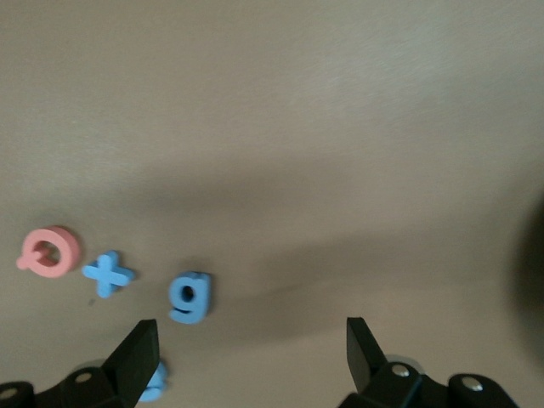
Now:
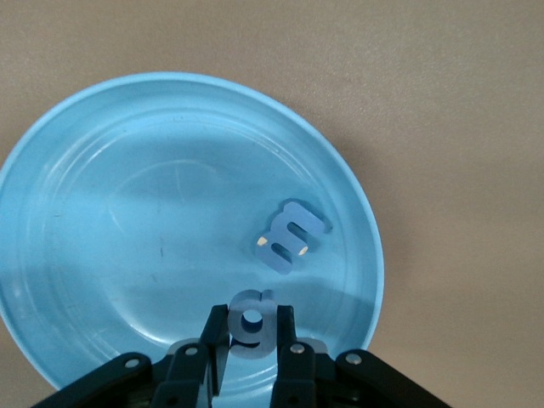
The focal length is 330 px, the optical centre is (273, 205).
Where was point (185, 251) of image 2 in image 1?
out of view
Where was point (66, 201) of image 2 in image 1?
out of view
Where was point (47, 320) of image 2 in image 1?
out of view
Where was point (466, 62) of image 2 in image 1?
out of view
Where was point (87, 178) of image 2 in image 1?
out of view
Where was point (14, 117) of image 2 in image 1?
[514, 184]
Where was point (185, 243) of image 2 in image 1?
out of view
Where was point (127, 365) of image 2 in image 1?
on the gripper
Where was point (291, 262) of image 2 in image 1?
out of view
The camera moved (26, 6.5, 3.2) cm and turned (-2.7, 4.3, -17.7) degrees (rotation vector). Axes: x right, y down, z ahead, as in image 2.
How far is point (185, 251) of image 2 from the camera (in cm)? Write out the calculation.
Same point in image 1: out of view, so can't triangulate
Depth by eye ~ 17.8 cm
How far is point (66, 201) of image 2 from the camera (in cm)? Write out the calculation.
Same point in image 1: out of view, so can't triangulate
Depth by eye ~ 17.3 cm
